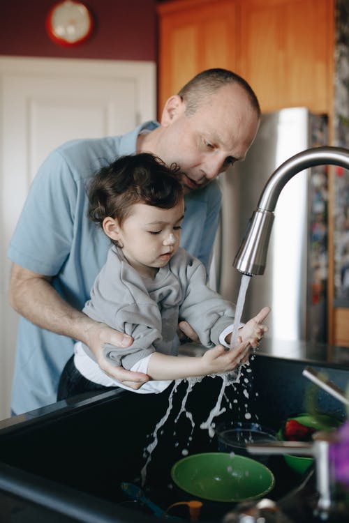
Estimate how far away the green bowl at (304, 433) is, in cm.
105.0
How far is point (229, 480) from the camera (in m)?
0.912
